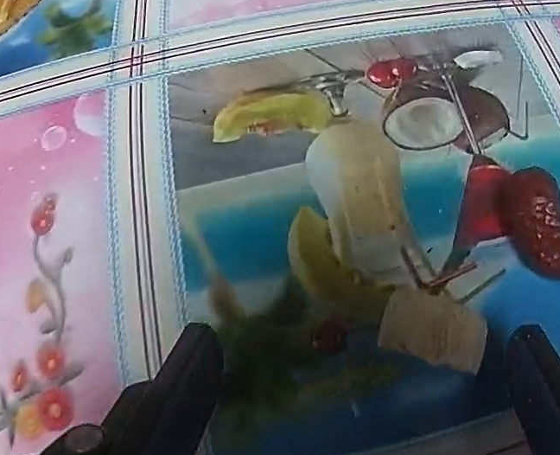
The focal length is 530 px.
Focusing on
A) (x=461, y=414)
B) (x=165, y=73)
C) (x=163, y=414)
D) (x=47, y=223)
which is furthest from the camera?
(x=165, y=73)

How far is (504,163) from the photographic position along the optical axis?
0.149m

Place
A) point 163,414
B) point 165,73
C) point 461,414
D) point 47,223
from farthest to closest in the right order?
point 165,73 → point 47,223 → point 461,414 → point 163,414

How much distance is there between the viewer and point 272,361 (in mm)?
132

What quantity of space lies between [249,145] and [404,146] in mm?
47

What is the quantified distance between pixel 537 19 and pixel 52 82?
0.183 metres

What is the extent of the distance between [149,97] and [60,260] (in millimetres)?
61

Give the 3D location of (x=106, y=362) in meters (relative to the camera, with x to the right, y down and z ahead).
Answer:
(-0.047, 0.036, 0.136)

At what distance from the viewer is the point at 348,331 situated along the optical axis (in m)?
0.133

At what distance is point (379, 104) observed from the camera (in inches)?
6.36

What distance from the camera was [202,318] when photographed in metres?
0.139

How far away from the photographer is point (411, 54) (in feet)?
0.556

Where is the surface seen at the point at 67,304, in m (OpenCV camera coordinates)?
(-0.061, 0.022, 0.143)

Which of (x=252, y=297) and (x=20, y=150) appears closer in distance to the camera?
(x=252, y=297)

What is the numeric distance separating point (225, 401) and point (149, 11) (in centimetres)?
14.4

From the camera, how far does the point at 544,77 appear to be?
0.531ft

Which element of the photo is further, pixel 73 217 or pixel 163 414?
pixel 73 217

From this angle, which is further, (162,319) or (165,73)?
(165,73)

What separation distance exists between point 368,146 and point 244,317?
62 mm

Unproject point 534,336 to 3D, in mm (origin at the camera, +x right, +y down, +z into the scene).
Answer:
(53, 24, 103)

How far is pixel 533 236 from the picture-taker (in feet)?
0.455

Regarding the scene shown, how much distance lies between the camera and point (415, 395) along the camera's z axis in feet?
0.410

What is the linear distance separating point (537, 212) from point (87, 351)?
0.133m
